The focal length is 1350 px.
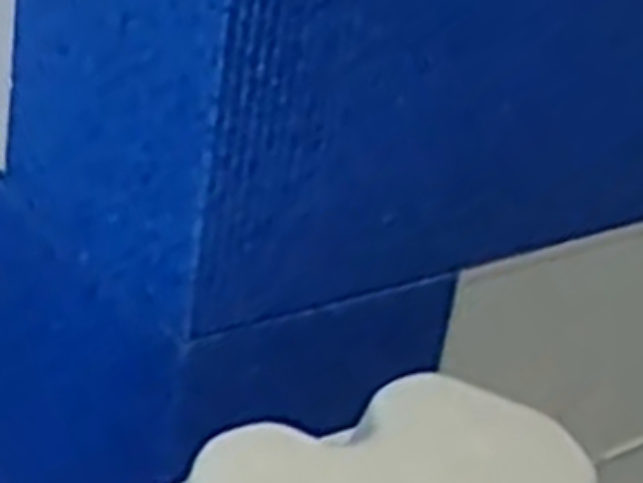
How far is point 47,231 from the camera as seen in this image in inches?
23.03

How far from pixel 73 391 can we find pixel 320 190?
0.513 ft

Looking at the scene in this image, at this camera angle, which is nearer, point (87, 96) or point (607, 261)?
point (87, 96)

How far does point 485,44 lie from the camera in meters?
0.549

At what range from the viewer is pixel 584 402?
1033mm

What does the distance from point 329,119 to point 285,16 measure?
0.165ft

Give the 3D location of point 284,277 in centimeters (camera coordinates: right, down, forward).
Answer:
(-1.5, 1.4, 53.1)

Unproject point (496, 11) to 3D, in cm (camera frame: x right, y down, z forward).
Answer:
(7.0, -9.3, 54.5)

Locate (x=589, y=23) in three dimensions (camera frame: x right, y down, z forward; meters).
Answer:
(0.118, -0.096, 0.596)

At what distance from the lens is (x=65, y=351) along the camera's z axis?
0.594 meters

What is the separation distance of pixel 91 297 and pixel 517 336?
53.2 cm

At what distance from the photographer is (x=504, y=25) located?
550 mm

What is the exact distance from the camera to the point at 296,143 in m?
0.507

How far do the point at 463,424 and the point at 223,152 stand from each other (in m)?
0.183

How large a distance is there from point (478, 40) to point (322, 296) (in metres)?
0.121

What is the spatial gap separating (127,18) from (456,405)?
230 millimetres

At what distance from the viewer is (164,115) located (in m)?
0.497

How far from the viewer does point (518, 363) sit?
1043 millimetres

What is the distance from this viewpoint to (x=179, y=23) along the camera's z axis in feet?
1.571
